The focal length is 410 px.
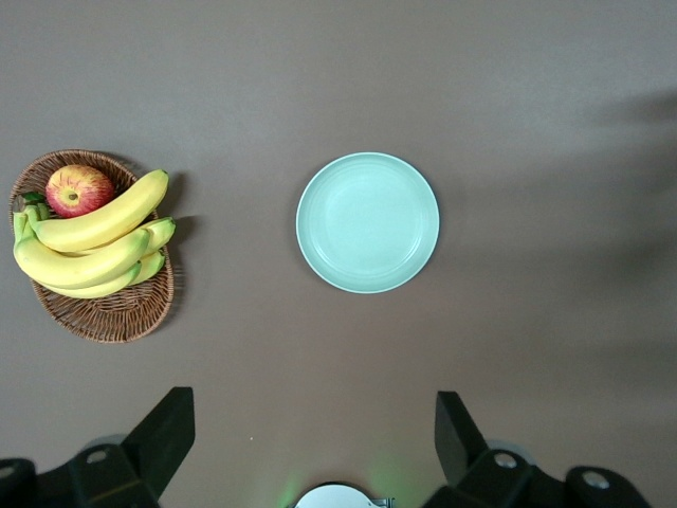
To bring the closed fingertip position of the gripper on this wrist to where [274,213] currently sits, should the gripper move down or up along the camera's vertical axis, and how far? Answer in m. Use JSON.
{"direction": "up", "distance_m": 0.127}

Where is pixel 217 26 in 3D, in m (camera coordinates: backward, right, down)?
(-0.530, -0.162, -0.301)

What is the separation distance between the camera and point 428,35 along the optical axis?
533mm

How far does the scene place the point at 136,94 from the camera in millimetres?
550

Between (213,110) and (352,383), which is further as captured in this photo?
(352,383)

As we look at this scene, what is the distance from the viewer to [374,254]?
600 mm

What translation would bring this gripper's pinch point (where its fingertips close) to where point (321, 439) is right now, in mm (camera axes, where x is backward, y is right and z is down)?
(-523, -25, 242)

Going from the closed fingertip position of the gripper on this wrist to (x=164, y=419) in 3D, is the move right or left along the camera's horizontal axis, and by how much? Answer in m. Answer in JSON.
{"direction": "left", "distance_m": 0.044}

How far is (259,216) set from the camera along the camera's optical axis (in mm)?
593

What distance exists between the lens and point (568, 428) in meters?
0.682

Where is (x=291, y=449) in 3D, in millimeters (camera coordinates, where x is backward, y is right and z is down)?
(-692, -85, 323)

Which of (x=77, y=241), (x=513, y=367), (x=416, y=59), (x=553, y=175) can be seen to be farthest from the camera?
(x=513, y=367)

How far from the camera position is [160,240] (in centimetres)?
53.5

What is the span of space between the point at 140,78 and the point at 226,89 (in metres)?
0.116

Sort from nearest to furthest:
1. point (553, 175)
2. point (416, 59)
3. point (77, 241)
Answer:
point (77, 241) < point (416, 59) < point (553, 175)

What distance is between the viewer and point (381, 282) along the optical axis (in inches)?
23.62

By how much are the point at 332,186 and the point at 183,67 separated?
253mm

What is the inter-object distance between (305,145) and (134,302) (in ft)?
1.144

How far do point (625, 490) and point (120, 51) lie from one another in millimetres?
656

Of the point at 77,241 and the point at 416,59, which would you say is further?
the point at 416,59

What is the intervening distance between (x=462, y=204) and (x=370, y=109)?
0.187 metres

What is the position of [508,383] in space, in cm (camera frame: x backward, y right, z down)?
(-66.1, 27.0, 20.3)

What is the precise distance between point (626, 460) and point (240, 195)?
77.7cm

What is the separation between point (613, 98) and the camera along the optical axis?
0.553 m

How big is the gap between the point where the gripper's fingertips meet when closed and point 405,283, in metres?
0.441

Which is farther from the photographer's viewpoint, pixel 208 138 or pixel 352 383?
pixel 352 383

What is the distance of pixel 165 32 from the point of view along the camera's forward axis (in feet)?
1.741
